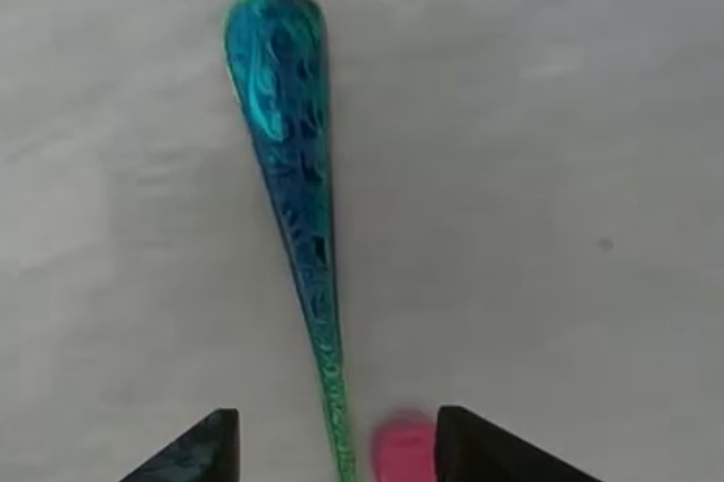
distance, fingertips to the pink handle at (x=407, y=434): 0.042 meters
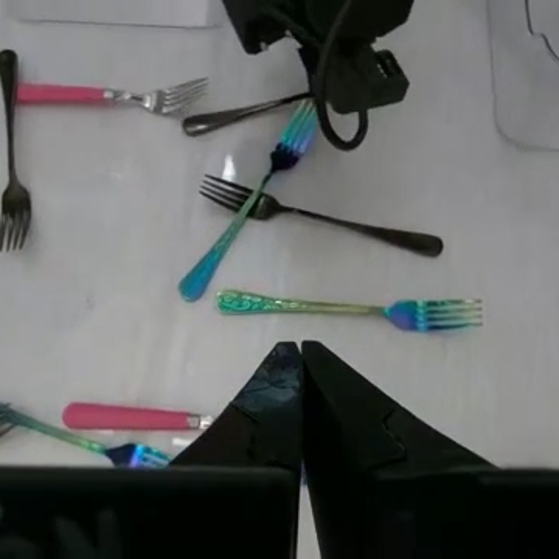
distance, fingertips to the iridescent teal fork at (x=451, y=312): 0.332 meters
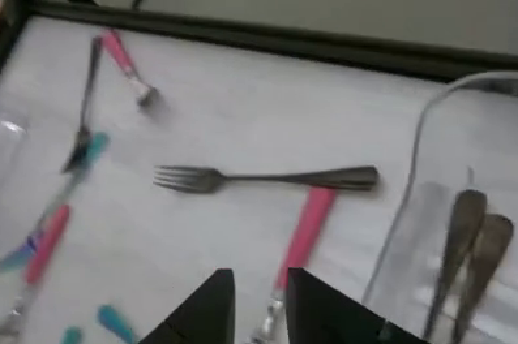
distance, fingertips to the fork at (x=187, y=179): 0.305 meters
